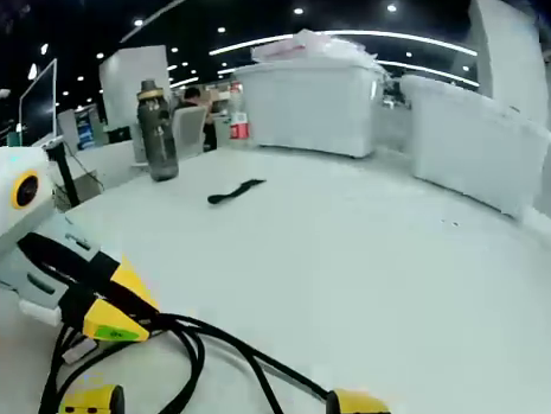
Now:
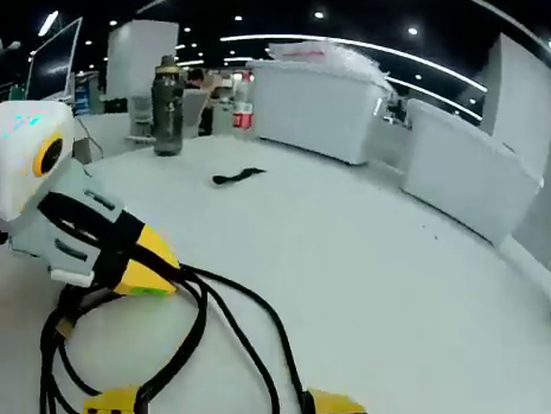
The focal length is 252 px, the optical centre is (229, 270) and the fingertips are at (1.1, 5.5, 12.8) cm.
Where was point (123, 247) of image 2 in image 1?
[99, 287]
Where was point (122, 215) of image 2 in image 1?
[98, 255]
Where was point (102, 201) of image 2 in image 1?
[80, 243]
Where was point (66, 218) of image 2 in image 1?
[48, 262]
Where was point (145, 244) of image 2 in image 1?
[120, 282]
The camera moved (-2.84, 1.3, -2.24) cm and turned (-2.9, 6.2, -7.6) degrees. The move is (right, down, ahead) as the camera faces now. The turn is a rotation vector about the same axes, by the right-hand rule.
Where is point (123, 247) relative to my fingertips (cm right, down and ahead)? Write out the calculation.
Same point in image 1: (99, 287)
Lens distortion: too large to triangulate
Estimated depth ≈ 18.2 cm
Right of the camera ≈ -8.2 cm
Down from the camera ≈ -1.8 cm
From the fingertips = (right, down, depth) − fingertips = (-8.2, -1.8, 18.2) − (1.1, 5.5, 12.8) = (-9.3, -7.3, 5.4) cm
Between the fingers? no
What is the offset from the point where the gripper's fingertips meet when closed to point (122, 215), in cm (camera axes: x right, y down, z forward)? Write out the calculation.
Same point in image 1: (98, 255)
Lens distortion: noticeable, but triangulation still works here
Without the rotation = (98, 255) rotated by (2.9, -6.2, 7.6) degrees = (65, 220)
Disparity in x = 65 − 122 = -57 px
Pixels from centre = 65 − 229 = -164 px
Depth = (focal length × move right − pixels from centre × move ahead) ÷ disparity = (252 × (-2.84) − (-164) × (-2.24)) ÷ (-57) = (-715.68 − 367.36) ÷ (-57) = -1083.04 ÷ (-57) = 19.0 cm
Right of the camera ≈ -8.8 cm
Down from the camera ≈ -4.5 cm
From the fingertips = (right, down, depth) − fingertips = (-8.8, -4.5, 19.0) − (1.1, 5.5, 12.8) = (-9.9, -10.0, 6.2) cm
Between the fingers? no
